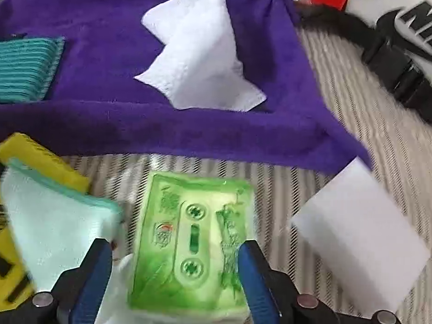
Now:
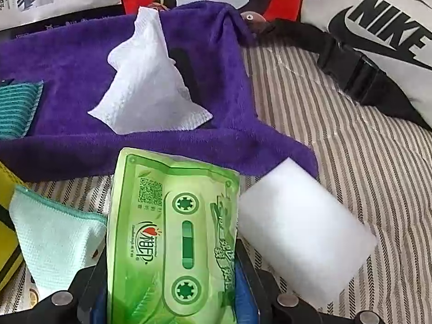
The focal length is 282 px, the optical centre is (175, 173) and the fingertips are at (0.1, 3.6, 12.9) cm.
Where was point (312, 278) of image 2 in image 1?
[376, 287]
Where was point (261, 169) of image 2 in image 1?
[319, 163]
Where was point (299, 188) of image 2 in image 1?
[368, 190]
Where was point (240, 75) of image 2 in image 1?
[301, 57]
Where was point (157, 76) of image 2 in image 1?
[219, 46]
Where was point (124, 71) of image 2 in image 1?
[180, 35]
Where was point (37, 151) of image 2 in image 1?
[62, 117]
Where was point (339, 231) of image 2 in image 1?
[402, 238]
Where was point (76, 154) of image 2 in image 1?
[114, 127]
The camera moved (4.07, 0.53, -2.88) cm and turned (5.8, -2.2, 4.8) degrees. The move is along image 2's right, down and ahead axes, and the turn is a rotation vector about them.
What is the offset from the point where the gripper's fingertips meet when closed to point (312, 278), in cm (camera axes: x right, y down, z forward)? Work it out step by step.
Same point in image 1: (376, 287)
Lens distortion: too large to triangulate
Depth by eye ≈ 12.6 cm
Right of the camera ≈ 7.1 cm
Down from the camera ≈ 5.4 cm
From the fingertips = (right, down, depth) - fingertips = (7.1, 5.4, 12.6) - (0.1, 3.6, 12.9) = (7.0, 1.8, -0.3) cm
Would the fingertips close on that exact spot? no
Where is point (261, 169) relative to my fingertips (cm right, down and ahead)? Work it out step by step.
Same point in image 1: (319, 163)
Lens distortion: too large to triangulate
Depth by eye ≈ 19.3 cm
Right of the camera = (x - centre x) · depth / focal length = (261 - 175) · 19.3 / 282 = 5.9 cm
Down from the camera = (y - centre y) · depth / focal length = (169 - 173) · 19.3 / 282 = -0.3 cm
From the fingertips = (right, down, depth) - fingertips = (5.9, -0.3, 19.3) - (0.1, 3.6, 12.9) = (5.8, -3.9, 6.4) cm
Would the fingertips close on that exact spot? no
